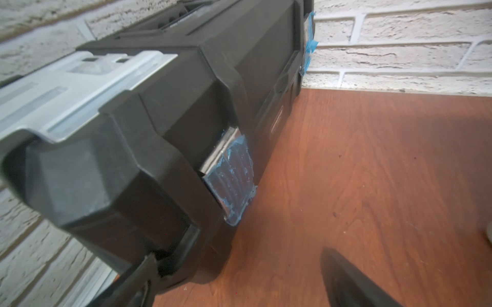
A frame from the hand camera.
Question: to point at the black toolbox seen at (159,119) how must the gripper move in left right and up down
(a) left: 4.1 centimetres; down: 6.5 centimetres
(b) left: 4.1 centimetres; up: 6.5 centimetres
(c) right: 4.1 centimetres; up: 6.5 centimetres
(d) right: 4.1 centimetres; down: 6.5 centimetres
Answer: (b)

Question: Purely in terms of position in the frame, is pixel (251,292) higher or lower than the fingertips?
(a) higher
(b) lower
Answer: (b)

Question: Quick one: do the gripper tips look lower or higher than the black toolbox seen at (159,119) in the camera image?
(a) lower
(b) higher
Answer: (a)

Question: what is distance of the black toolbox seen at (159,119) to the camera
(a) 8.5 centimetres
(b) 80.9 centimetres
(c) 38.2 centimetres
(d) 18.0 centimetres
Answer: (a)

